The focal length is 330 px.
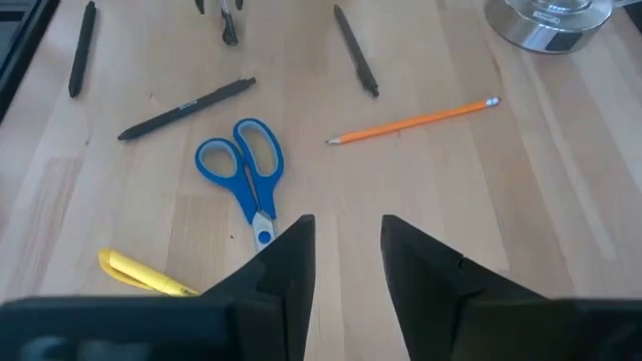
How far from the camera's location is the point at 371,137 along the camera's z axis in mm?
320

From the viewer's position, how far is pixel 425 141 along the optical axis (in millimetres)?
320

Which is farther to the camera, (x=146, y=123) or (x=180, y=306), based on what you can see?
(x=146, y=123)

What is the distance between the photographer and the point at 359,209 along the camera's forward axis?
28.7cm

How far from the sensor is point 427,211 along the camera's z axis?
28.8cm

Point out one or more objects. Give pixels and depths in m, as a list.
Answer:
- scissors (265, 191): 0.283 m

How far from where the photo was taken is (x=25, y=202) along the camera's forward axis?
281 mm

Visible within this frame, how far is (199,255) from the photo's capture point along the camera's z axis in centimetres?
26.5

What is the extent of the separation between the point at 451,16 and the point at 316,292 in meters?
0.36

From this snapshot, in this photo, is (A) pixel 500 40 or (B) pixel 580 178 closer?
(B) pixel 580 178

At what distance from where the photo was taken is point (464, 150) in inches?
12.46

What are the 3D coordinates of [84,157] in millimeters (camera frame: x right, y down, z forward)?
(-221, -21, 301)

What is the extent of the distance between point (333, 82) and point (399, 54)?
8.7 centimetres

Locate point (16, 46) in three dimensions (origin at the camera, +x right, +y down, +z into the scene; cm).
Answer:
(-33.7, -14.8, 35.7)

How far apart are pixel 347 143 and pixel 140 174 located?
0.634ft

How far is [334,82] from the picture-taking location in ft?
1.15

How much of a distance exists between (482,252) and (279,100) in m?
0.24

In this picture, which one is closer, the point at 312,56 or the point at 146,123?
the point at 146,123
